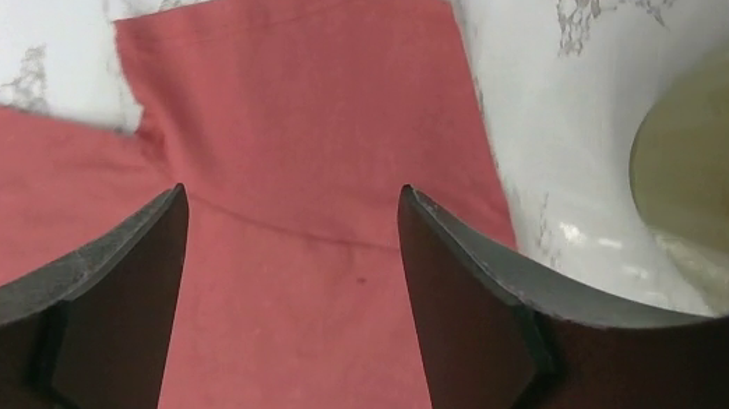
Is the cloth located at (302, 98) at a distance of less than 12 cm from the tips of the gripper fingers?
no
